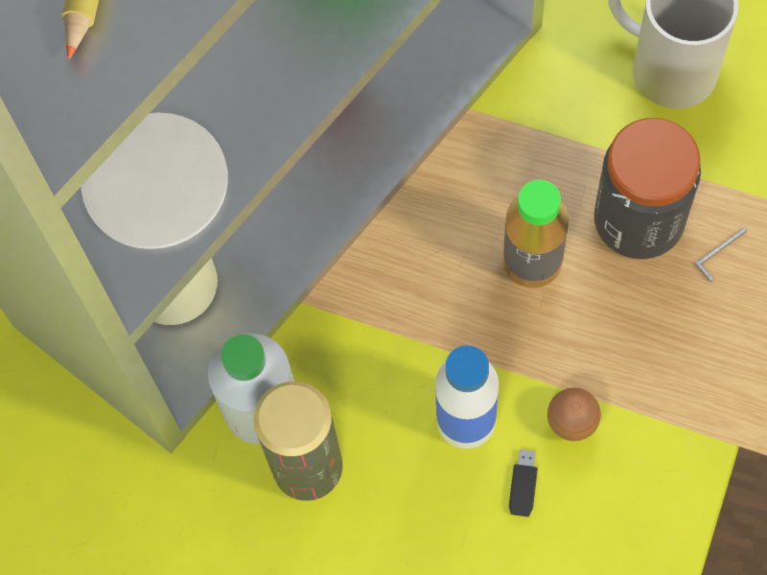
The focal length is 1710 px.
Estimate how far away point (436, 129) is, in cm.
136.2
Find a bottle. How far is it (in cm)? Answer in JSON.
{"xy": [535, 235], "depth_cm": 124.1}
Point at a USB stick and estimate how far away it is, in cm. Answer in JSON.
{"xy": [523, 484], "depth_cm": 126.4}
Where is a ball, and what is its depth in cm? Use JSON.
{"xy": [573, 414], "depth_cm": 124.9}
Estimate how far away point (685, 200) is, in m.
1.24
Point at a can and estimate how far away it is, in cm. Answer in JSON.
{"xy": [299, 440], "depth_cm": 115.2}
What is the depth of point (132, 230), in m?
1.10
